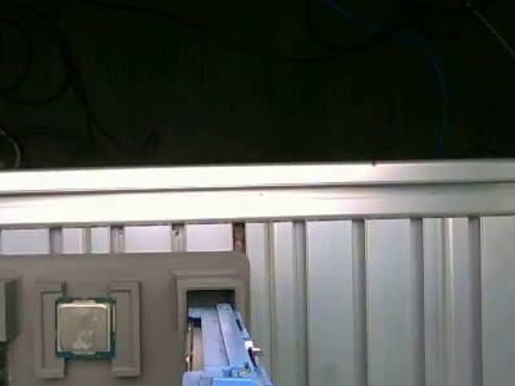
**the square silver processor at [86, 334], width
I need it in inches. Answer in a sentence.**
Width-wise, the square silver processor at [86, 334] comes in at 1.4 in.

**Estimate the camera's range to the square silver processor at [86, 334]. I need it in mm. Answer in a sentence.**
The z-distance from the camera to the square silver processor at [86, 334] is 310 mm.

